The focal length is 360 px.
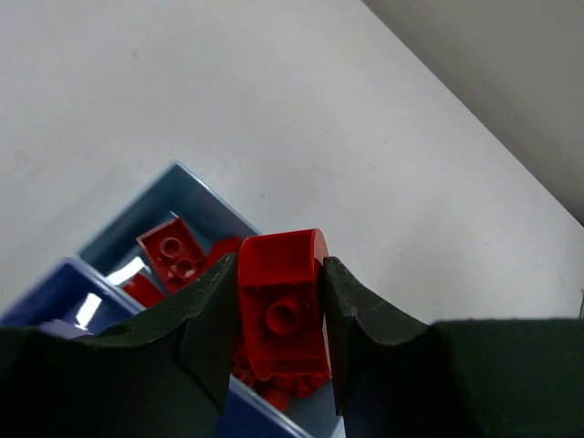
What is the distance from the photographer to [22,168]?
247 mm

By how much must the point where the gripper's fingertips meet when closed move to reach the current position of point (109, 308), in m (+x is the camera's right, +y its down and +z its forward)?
(-0.110, 0.037, 0.072)

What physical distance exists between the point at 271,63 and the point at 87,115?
0.18 meters

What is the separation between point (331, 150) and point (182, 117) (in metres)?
0.14

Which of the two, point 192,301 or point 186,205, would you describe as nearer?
point 192,301

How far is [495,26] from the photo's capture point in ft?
1.39

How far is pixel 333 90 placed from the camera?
0.38 meters

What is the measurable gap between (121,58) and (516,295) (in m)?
0.46

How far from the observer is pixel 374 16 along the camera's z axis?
45.1cm

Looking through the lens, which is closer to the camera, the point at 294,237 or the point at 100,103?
the point at 294,237

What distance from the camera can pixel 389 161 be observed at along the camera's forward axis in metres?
0.38

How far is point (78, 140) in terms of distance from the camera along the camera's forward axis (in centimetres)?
26.7

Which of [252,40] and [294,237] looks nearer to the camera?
[294,237]

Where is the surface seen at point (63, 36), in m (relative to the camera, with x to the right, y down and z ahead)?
(-0.187, -0.152, 0.286)

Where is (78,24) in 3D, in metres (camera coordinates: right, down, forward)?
(-0.180, -0.166, 0.294)

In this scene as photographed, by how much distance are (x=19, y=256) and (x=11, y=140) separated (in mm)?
85

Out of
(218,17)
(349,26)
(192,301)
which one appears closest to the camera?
(192,301)

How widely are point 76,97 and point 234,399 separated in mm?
252

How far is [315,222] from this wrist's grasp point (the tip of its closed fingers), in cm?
17.8

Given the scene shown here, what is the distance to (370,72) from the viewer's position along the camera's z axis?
41.5 centimetres

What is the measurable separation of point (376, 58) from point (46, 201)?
373 mm

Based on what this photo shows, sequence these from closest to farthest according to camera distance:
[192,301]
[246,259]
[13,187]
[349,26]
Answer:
[192,301], [246,259], [13,187], [349,26]

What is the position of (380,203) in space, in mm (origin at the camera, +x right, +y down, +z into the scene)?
(86, -20, 361)

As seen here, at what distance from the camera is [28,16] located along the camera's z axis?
0.28 meters

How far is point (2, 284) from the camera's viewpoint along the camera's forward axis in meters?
0.22

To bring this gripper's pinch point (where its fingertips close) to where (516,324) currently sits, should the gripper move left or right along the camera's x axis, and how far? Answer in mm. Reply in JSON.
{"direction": "right", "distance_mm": 27}

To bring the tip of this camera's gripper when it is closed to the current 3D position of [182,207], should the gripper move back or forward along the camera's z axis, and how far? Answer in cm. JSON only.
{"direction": "forward", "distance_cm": 10.6}
